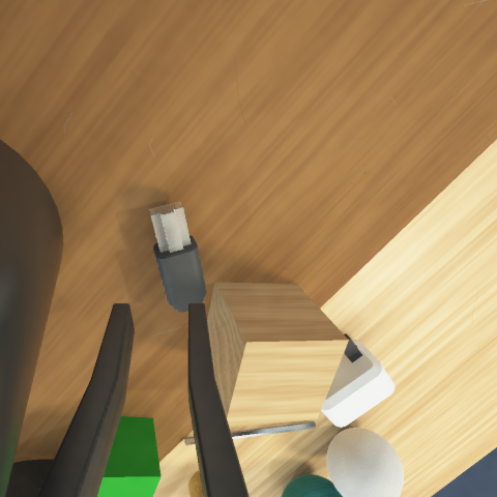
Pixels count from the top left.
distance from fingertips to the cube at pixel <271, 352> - 4.2 cm
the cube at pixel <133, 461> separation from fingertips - 8.7 cm
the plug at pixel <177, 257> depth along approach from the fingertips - 2.6 cm
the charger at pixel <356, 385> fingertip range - 11.2 cm
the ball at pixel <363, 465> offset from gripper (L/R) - right 9.9 cm
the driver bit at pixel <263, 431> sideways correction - right 4.8 cm
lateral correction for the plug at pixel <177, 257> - right 0.4 cm
